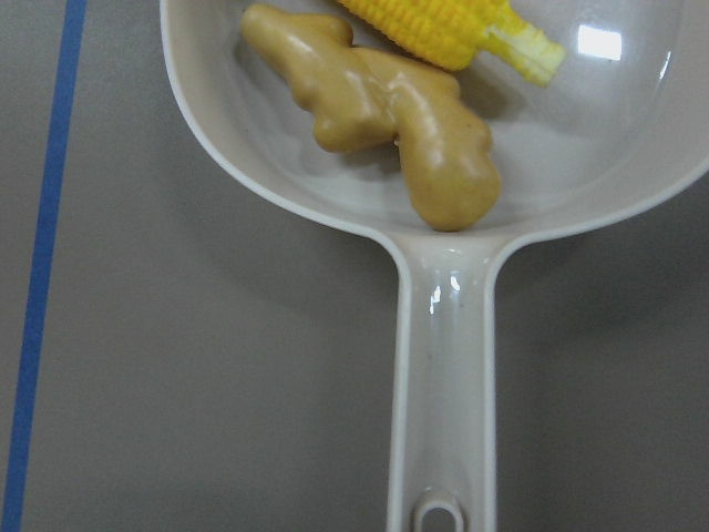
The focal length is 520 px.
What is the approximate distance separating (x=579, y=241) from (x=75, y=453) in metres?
0.252

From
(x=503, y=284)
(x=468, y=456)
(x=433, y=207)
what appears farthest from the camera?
(x=503, y=284)

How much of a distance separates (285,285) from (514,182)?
0.367 ft

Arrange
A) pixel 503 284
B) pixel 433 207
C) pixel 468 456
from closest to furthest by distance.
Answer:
pixel 468 456 → pixel 433 207 → pixel 503 284

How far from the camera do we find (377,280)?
0.761ft

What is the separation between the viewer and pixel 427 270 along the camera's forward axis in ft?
0.569

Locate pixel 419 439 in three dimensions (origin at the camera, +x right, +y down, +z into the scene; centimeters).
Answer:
(2.1, 5.5, 16.5)

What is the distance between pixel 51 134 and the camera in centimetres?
24.5

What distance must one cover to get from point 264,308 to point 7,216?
5.25 inches

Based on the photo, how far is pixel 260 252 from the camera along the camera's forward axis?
0.237 m

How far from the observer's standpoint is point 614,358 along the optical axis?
0.734 ft

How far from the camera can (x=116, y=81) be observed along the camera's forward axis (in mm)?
242

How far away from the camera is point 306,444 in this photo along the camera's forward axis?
0.771 ft

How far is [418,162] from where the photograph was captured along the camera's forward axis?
20.4 centimetres

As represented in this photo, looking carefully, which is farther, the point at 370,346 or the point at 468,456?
the point at 370,346

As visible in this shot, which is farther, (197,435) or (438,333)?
(197,435)

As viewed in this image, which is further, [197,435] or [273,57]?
[197,435]

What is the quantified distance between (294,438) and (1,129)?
0.668 ft

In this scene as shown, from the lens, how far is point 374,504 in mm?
232

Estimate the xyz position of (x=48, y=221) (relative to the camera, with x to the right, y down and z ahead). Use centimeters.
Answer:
(-14.6, -2.3, 24.5)

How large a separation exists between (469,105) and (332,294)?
10.3 cm

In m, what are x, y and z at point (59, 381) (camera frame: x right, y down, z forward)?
(-0.141, 0.054, 0.245)
